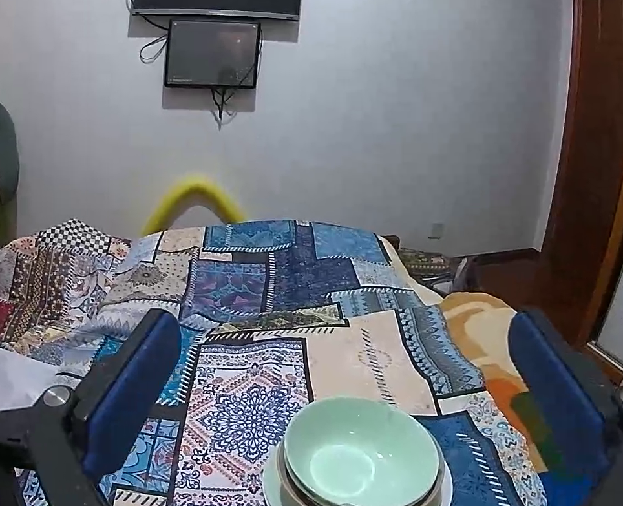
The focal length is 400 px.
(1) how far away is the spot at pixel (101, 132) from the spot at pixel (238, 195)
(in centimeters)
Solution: 70.8 centimeters
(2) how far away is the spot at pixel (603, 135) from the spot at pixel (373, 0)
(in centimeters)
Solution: 149.0 centimeters
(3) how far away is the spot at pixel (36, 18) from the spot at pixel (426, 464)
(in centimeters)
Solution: 203.0 centimeters
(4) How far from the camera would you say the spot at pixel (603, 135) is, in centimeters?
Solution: 172.9 centimeters
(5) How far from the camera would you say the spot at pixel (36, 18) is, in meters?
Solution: 1.231 meters
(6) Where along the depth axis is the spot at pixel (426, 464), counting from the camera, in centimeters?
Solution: 33.3 centimeters
